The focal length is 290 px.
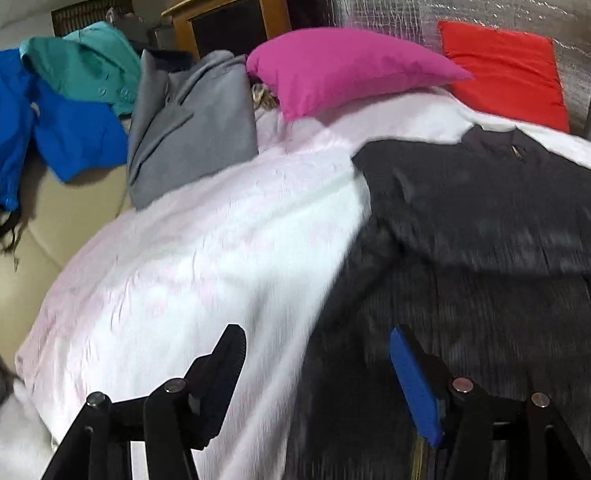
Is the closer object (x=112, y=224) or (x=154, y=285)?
(x=154, y=285)

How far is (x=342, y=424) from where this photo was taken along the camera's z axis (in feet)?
0.451

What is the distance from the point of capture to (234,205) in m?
0.385

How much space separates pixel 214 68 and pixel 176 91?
0.104 meters

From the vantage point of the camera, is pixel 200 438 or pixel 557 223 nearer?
pixel 200 438

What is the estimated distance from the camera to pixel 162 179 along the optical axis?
1.556 ft

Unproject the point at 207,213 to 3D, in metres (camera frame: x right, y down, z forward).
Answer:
(-0.125, -0.039, 0.391)

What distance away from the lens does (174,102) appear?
1.739ft

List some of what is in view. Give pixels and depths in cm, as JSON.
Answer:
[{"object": "white textured bedspread", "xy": [204, 262], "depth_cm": 30.5}, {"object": "black quilted jacket", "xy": [501, 262], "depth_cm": 19.3}]

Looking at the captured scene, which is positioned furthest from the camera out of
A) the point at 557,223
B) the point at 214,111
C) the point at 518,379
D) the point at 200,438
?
the point at 214,111

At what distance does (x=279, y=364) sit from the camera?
0.198m

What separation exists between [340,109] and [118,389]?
22.59 inches

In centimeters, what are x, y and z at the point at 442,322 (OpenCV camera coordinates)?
(10.5, 5.8, 17.9)

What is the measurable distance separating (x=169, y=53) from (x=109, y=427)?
3.002ft

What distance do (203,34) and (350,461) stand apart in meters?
1.114

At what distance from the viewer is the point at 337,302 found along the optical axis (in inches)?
7.89

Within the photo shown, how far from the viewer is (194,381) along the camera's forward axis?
0.075 metres

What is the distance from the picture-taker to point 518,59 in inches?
20.46
